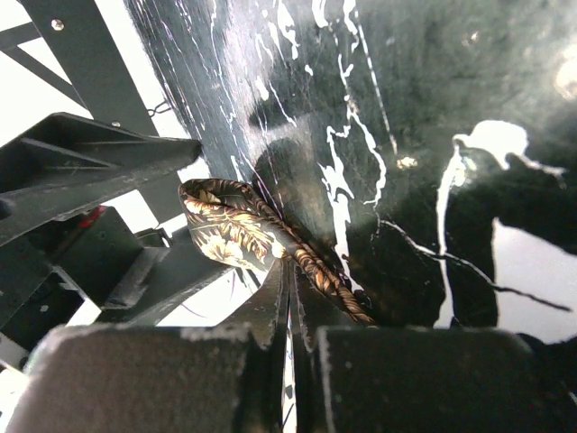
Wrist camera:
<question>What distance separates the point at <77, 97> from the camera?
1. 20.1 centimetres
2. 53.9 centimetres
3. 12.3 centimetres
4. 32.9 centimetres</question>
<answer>4</answer>
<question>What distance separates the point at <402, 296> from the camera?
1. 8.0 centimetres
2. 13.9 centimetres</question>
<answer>1</answer>
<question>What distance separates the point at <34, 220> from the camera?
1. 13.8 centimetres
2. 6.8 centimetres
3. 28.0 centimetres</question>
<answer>1</answer>
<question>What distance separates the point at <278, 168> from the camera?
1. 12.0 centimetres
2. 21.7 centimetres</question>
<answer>1</answer>
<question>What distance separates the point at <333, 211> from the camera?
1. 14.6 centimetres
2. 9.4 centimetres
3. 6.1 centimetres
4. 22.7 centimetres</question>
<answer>2</answer>
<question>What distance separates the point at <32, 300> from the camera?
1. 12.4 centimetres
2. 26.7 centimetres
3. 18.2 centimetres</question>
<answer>3</answer>
